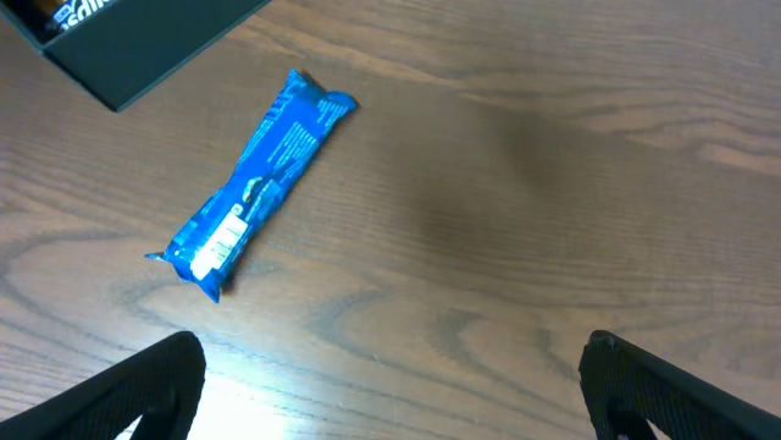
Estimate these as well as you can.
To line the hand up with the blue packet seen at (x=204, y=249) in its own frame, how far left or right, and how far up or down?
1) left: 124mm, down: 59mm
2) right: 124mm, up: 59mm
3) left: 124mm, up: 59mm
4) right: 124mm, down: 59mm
1)
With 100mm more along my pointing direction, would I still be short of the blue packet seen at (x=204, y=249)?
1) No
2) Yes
2)
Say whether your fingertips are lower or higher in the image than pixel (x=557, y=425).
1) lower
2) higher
2)
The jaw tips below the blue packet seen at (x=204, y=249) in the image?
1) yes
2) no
1)
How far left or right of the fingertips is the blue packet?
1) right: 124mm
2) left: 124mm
2)
